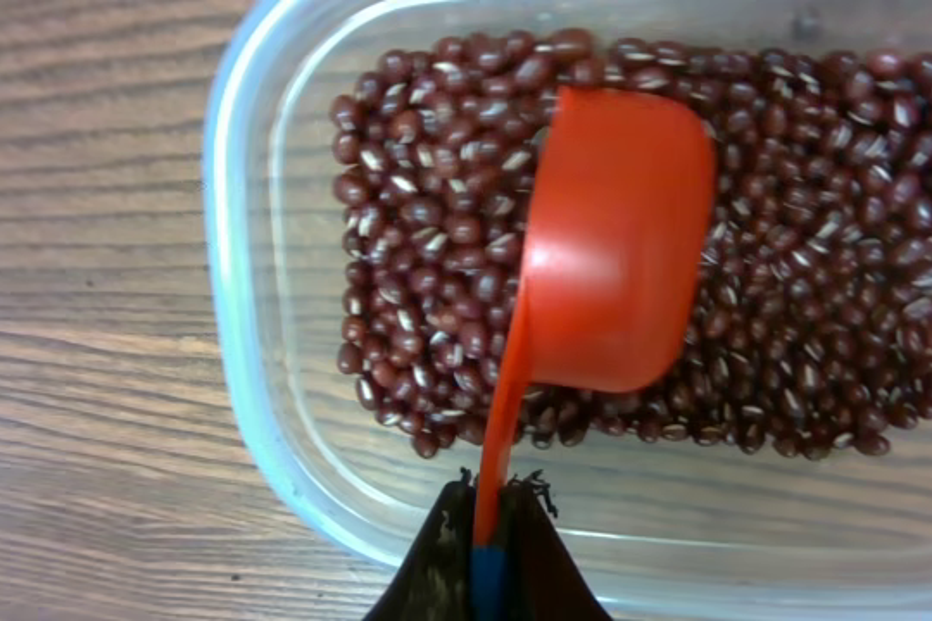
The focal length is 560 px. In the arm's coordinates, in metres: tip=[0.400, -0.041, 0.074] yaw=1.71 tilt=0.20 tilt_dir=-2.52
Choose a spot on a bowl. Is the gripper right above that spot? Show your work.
Bowl: at (717, 533)
Spot straight below the gripper: (519, 407)
Error right in the picture ≈ 0.061 m
Error up in the picture ≈ -0.056 m
Picture right, in the arm's axes = (cos(yaw), sin(yaw)) = (cos(1.71), sin(1.71)) = (-0.139, 0.990)
Picture up, in the arm's axes = (-sin(yaw), cos(yaw)) = (-0.990, -0.139)
Move = error right * picture right + error up * picture up = 0.061 * (-0.139, 0.990) + (-0.056) * (-0.990, -0.139) = (0.047, 0.068) m
Goal = tip + move = (0.400, -0.041) + (0.047, 0.068) = (0.447, 0.027) m
Distance to move = sqrt(0.047^2 + 0.068^2) = 0.083 m
Lined up (within 0.02 m)? 0.083 >= 0.02, so no
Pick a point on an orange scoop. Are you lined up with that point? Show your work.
Orange scoop: at (639, 247)
Spot straight below the gripper: (519, 407)
Error right in the picture ≈ 0.022 m
Error up in the picture ≈ 0.043 m
Picture right, in the arm's axes = (cos(yaw), sin(yaw)) = (cos(1.71), sin(1.71)) = (-0.139, 0.990)
Picture up, in the arm's axes = (-sin(yaw), cos(yaw)) = (-0.990, -0.139)
Move = error right * picture right + error up * picture up = 0.022 * (-0.139, 0.990) + 0.043 * (-0.990, -0.139) = (-0.046, 0.016) m
Goal = tip + move = (0.400, -0.041) + (-0.046, 0.016) = (0.354, -0.025) m
Distance to move = sqrt((-0.046)^2 + 0.016^2) = 0.049 m
Lined up (within 0.02 m)? 0.049 >= 0.02, so no
